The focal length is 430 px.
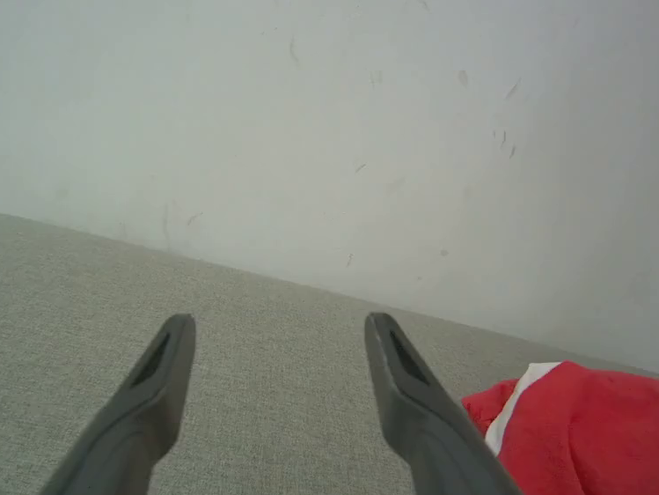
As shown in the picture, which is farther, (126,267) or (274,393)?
(126,267)

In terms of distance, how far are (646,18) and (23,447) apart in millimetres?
711

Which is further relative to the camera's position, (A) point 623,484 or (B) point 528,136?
(B) point 528,136

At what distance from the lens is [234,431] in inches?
9.68

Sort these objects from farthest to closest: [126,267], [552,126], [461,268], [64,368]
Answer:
[461,268] > [552,126] > [126,267] > [64,368]

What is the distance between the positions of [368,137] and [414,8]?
146 millimetres

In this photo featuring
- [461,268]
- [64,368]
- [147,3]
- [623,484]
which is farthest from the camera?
[461,268]

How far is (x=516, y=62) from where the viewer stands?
539 millimetres

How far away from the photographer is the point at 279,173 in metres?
0.575

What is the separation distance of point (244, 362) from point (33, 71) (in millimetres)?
463

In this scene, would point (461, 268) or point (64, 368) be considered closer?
point (64, 368)

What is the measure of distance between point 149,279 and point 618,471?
1.216 feet

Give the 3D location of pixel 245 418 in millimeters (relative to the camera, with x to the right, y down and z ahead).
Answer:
(-53, 107, 257)

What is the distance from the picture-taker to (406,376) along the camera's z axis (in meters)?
0.084

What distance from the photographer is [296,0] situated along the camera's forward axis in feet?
1.641

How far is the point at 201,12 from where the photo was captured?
0.499 metres

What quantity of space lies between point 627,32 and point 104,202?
0.679 m

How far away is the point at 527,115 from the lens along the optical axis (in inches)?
22.19

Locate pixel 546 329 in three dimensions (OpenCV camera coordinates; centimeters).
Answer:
(34.4, 13.2, 69.5)

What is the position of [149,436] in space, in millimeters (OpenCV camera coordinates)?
(-33, 35, 74)

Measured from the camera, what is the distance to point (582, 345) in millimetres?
708

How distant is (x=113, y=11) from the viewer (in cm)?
49.1

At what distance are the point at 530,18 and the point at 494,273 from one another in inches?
12.72
